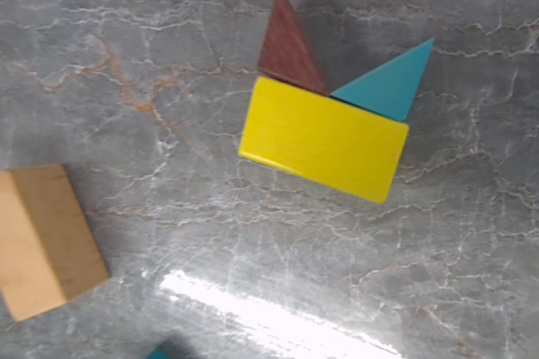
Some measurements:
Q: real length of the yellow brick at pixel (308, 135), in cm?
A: 5.9 centimeters
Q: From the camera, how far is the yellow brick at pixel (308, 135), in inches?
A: 5.4 inches
